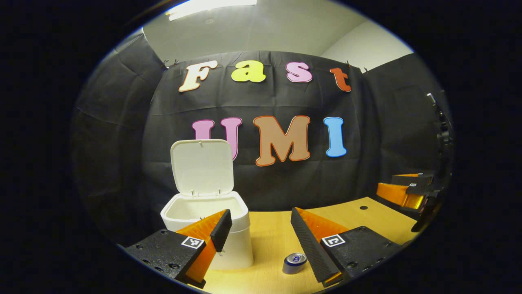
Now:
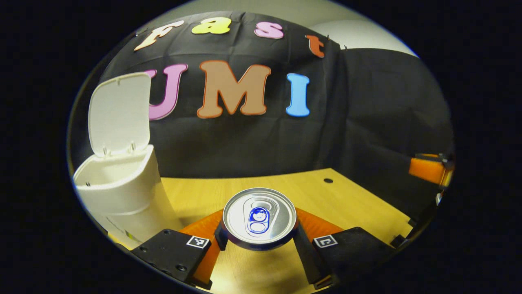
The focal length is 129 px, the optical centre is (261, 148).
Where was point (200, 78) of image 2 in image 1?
[255, 131]
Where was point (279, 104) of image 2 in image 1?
[320, 148]
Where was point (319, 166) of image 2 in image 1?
[358, 197]
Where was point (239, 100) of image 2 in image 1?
[288, 150]
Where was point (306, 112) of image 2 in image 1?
[344, 151]
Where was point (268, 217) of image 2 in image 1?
hidden
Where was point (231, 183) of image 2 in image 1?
[282, 214]
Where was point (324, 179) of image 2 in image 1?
[360, 207]
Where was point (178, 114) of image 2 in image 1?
[239, 162]
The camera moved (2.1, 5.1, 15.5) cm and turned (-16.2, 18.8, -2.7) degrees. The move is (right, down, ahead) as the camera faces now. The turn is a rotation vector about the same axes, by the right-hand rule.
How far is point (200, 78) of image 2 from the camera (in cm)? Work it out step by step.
In image 1: (255, 131)
Lens distortion: too large to triangulate
Depth ≈ 44.8 cm
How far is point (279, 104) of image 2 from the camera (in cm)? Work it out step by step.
In image 1: (320, 148)
Lens distortion: too large to triangulate
Depth ≈ 61.6 cm
